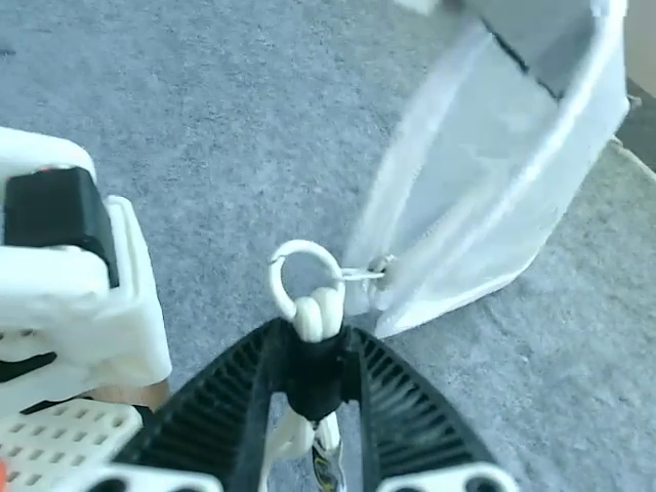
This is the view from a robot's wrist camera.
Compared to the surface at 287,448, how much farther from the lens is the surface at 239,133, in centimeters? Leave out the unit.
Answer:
21
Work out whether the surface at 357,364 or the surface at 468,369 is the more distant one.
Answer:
surface at 468,369
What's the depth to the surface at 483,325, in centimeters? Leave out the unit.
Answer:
27
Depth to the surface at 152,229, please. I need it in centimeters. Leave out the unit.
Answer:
28
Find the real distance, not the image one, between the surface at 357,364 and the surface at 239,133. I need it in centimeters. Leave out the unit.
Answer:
26
